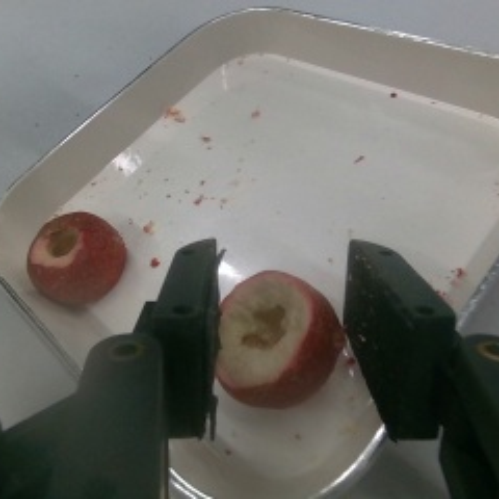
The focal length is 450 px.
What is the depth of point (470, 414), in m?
0.059
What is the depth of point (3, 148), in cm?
21.9
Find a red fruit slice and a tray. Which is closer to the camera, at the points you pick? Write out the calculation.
Red fruit slice: at (281, 333), depth ~ 9.1 cm
Tray: at (312, 132), depth ~ 16.4 cm
Comparison: 9.1 < 16.4
Answer: red fruit slice
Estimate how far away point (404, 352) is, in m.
0.071
